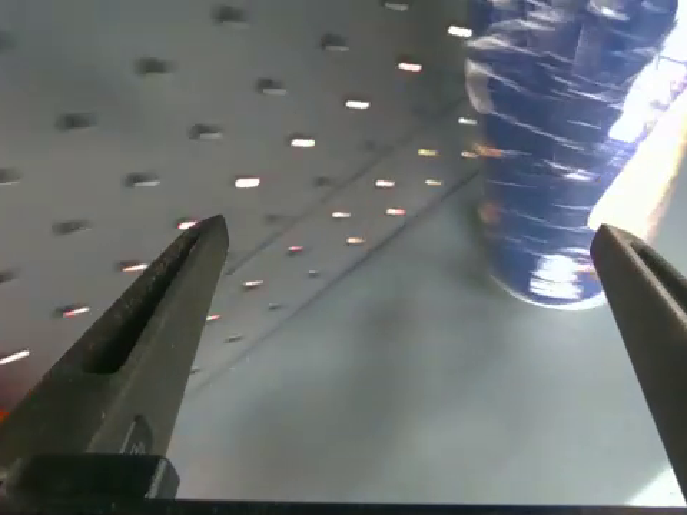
Operator: How far does the camera sit from point [431, 148]? Tell me briefly.
Robot: Depth: 21.3 centimetres.
Operator: depth check: point [315, 457] beyond point [458, 183]? (Y/N)
Robot: N.
Operator: Point [296, 444] is how far from the camera? Answer in a sentence.
Robot: The camera is 20.4 centimetres from point [296, 444].
